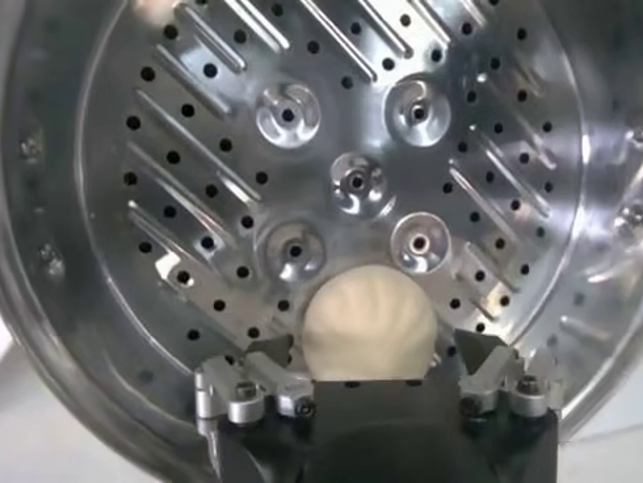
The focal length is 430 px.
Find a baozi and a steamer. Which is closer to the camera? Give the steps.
Baozi: pixel (368, 322), depth: about 24.2 cm
Steamer: pixel (19, 264), depth: about 15.8 cm
Comparison: 15.8 < 24.2
Answer: steamer
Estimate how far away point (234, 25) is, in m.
0.215
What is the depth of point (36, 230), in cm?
17.1
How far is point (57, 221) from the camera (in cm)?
18.7
